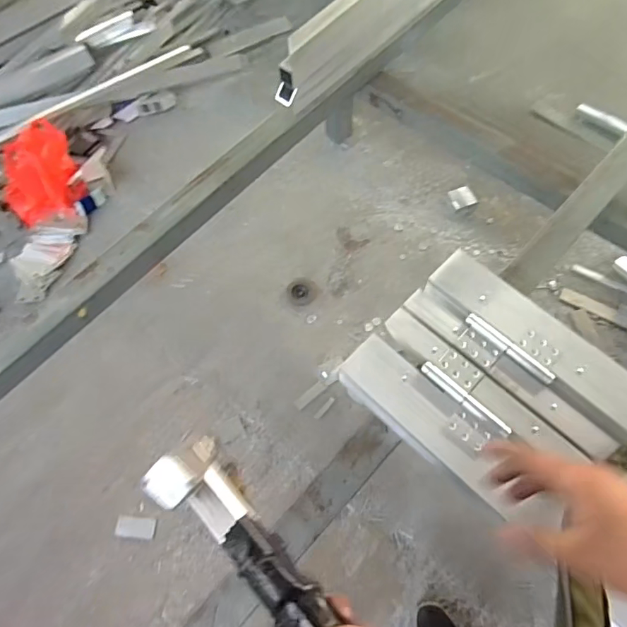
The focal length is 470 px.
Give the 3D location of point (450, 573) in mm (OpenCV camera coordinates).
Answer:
(361, 684, 1235)

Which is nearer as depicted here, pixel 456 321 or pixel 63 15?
pixel 456 321

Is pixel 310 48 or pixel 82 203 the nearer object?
pixel 310 48

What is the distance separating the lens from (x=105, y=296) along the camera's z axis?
1177mm

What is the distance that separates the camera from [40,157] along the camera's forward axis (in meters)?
1.725

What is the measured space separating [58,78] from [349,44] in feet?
4.782

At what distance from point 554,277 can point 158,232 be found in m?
1.280

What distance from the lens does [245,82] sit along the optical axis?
6.925 feet

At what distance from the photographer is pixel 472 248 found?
5.462ft

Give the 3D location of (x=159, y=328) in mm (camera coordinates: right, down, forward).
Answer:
(-507, 50, 1552)

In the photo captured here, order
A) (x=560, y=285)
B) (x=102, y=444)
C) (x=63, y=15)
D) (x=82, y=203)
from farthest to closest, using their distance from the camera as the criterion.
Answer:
(x=63, y=15) > (x=82, y=203) > (x=560, y=285) > (x=102, y=444)

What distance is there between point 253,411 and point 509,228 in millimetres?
1103

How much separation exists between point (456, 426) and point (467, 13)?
6.351 feet

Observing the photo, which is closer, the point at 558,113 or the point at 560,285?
the point at 560,285

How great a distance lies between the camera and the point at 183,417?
1.414 m

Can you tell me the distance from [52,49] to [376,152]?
1.535m

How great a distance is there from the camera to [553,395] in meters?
0.876

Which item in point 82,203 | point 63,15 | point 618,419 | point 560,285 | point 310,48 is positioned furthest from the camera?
point 63,15

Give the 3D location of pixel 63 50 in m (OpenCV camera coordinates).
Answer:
(-1.118, -1.175, 2.100)

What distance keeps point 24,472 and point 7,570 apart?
25.2cm

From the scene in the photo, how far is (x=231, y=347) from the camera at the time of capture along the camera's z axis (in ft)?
4.981

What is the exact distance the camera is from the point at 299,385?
144.3 cm

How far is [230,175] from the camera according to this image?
4.310ft
